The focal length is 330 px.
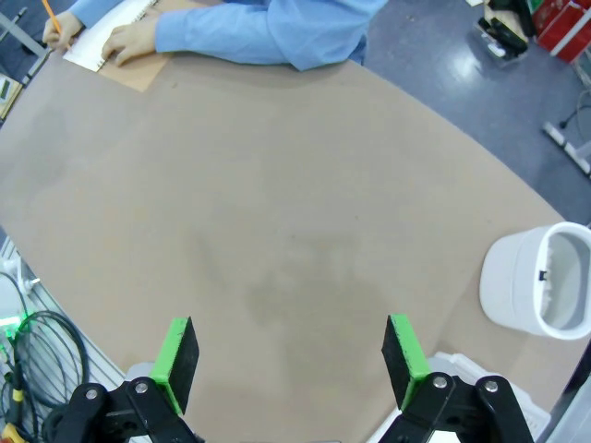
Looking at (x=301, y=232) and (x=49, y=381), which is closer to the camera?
(x=301, y=232)

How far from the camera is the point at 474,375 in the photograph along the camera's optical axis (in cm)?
34.4

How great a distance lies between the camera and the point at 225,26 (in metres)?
0.425

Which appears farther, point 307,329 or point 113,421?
point 307,329

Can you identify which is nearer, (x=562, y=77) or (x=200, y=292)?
(x=200, y=292)

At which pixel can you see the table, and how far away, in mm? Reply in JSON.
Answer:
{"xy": [276, 185], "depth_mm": 458}

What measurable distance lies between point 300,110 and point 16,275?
73.9 cm

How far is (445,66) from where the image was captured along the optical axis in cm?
143.2

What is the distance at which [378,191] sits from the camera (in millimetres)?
449

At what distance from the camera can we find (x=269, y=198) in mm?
456

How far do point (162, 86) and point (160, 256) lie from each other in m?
0.280

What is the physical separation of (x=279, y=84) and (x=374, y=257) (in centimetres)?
29.2

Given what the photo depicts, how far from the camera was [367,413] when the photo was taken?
16.09 inches

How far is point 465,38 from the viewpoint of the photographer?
4.765 feet

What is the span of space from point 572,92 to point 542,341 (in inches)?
74.45

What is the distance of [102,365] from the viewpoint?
0.576 metres

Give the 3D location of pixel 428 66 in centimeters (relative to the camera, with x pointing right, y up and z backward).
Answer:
(64.9, 80.2, -143.5)

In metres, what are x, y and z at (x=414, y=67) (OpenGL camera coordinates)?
(0.573, 0.787, -1.437)
